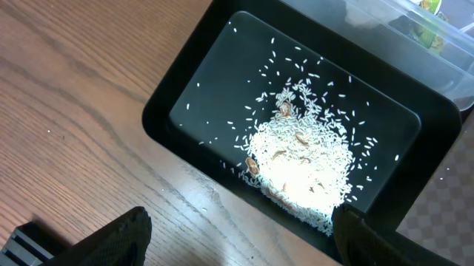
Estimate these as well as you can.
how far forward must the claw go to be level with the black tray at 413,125 17.0cm
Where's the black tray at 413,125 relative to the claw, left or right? right
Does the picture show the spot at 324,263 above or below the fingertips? below
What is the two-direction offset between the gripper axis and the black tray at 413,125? 19.3cm right, then 3.6cm down
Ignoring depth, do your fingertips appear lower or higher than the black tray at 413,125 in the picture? lower
